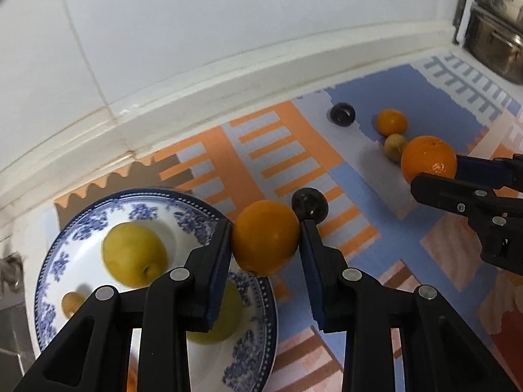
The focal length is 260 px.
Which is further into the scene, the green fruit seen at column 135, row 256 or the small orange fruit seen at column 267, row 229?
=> the green fruit
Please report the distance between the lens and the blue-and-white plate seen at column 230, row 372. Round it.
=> 12 cm
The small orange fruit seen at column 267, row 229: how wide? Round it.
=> 3 cm
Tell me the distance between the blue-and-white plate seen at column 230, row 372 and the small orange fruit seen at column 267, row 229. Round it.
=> 11 cm
